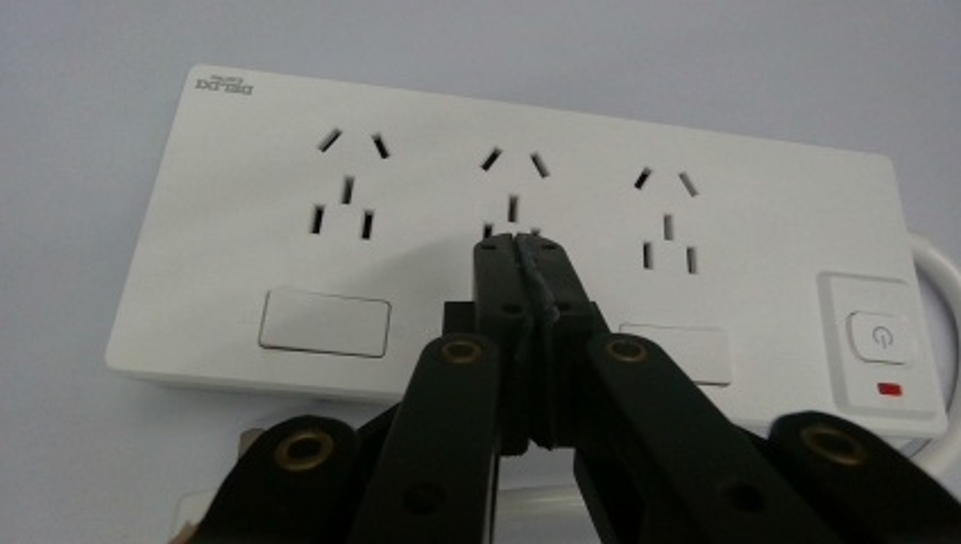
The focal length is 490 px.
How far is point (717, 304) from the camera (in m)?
0.132
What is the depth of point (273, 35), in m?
0.169
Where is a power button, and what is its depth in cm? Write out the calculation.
Location: (882, 334)
Edges: (881, 316), (881, 361)
Size in the image = 361 - 316 = 45 px
True size: about 1.2 cm
Depth = focal length * true size / size in the image = 490 * 1.2 / 45 = 13.1 cm
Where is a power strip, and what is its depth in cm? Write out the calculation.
Location: (334, 189)
Edges: (147, 219), (919, 304)
Size in the image = sqrt((919 - 147)^2 + (304 - 219)^2) = 777 px
True size: about 20.8 cm
Depth = focal length * true size / size in the image = 490 * 20.8 / 777 = 13.1 cm
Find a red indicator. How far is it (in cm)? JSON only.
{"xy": [889, 391], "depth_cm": 12.8}
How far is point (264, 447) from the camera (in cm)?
5.9
